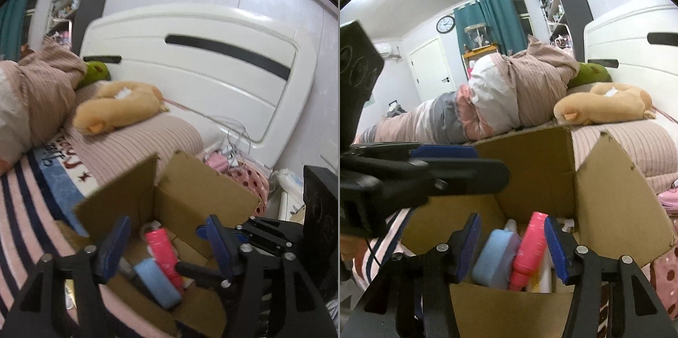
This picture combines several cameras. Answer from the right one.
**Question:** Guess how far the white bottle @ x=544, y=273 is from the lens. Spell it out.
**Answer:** sixteen centimetres

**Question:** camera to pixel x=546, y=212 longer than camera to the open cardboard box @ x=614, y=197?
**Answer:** yes

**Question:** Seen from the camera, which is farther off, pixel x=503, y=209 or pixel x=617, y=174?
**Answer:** pixel x=503, y=209

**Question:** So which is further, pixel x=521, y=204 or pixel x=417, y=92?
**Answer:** pixel x=417, y=92

